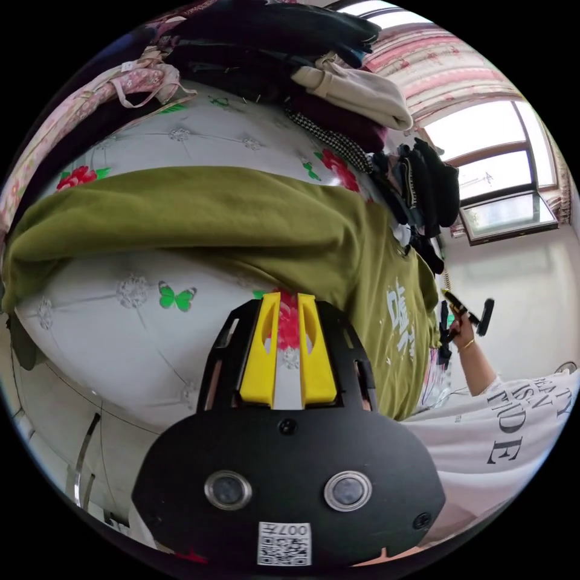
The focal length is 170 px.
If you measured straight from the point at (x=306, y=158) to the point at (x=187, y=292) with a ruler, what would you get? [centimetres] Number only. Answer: 32.2
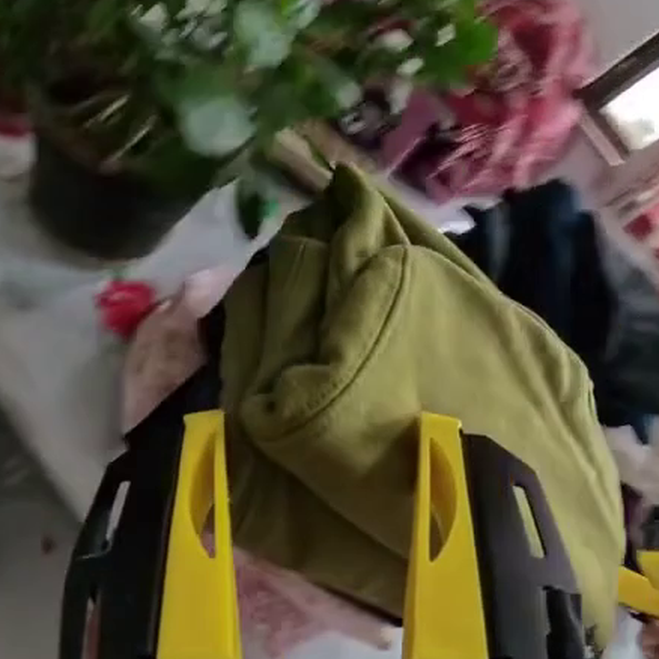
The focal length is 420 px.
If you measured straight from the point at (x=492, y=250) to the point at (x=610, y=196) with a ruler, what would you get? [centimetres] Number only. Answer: 140.1
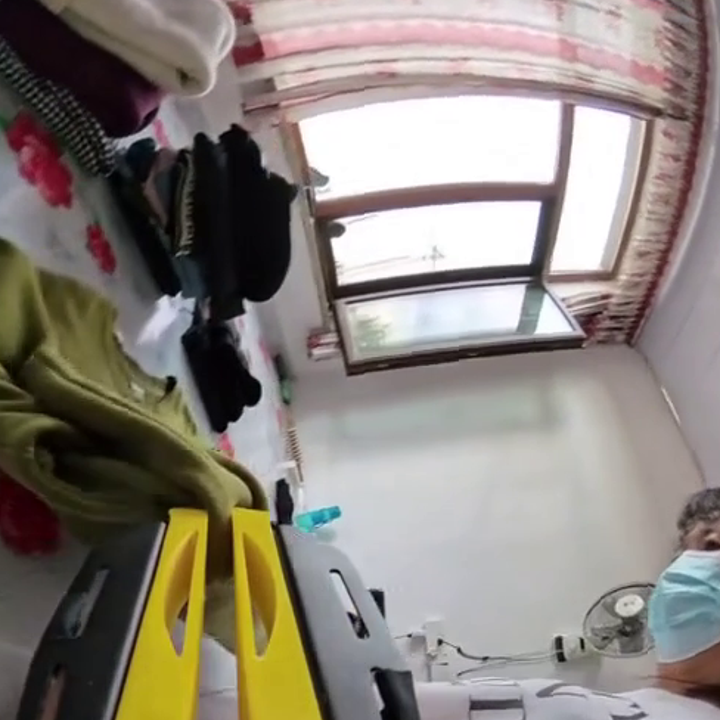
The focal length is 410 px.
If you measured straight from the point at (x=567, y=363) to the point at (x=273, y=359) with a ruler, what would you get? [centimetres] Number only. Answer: 186.9
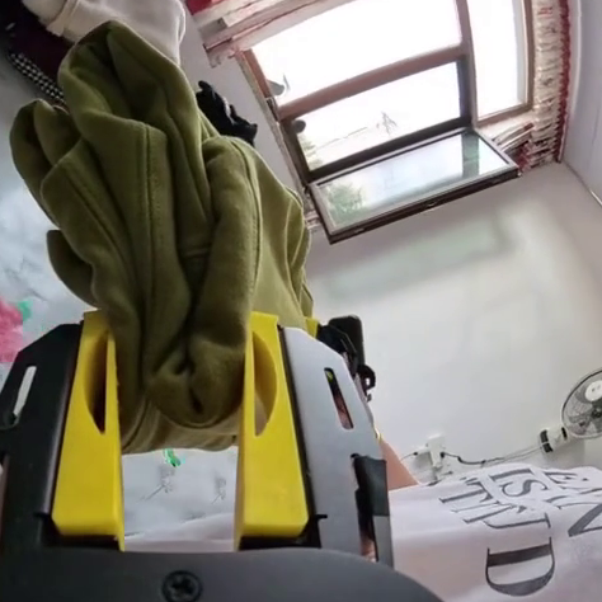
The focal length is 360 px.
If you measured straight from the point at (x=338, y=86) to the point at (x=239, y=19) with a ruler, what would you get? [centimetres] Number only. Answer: 86.6
